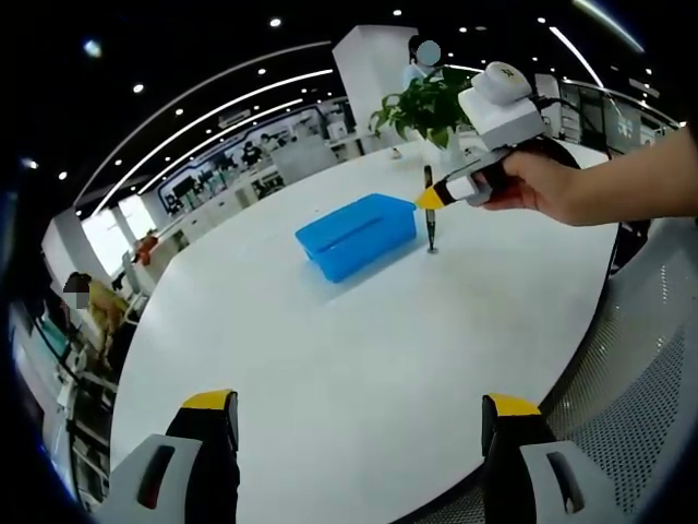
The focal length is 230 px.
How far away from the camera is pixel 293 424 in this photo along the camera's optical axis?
0.18 metres

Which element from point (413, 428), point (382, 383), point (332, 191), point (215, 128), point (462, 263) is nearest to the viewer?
point (413, 428)

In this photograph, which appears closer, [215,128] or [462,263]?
[462,263]

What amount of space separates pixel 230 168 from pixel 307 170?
3993 mm

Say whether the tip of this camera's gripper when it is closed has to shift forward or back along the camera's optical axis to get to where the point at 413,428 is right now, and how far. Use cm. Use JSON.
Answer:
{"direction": "forward", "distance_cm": 3.9}

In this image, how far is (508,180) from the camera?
184 mm

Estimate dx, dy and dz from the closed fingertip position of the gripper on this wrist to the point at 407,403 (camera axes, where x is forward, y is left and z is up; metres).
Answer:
(0.057, -0.033, -0.043)

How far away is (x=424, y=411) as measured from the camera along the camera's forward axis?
16.3cm

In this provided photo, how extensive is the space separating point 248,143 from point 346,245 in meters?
5.45

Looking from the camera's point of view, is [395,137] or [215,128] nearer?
[395,137]

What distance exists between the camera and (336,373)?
214 mm

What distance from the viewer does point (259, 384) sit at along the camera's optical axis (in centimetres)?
22.3

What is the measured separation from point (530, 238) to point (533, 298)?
126 mm

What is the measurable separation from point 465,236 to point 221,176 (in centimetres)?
551.2

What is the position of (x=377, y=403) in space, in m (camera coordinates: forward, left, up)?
(0.180, -0.012, -0.104)

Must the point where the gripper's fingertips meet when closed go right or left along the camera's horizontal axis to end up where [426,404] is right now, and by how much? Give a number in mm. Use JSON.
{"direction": "right", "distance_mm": 49}

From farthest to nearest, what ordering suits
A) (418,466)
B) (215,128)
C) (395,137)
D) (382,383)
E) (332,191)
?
1. (215,128)
2. (395,137)
3. (332,191)
4. (382,383)
5. (418,466)

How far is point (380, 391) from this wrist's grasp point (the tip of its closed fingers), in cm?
8.3

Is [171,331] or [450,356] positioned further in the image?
[171,331]

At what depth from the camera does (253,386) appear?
0.727 feet

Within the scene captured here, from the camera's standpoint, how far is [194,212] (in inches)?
79.30

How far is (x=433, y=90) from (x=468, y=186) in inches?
21.82

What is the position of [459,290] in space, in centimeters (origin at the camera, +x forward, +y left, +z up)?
(24.8, -11.0, -1.0)

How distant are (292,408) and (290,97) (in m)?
5.78

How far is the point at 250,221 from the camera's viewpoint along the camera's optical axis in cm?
73.3

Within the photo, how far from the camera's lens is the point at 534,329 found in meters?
0.18

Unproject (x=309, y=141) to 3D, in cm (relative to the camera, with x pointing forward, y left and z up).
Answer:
(148.8, 41.3, 107.1)
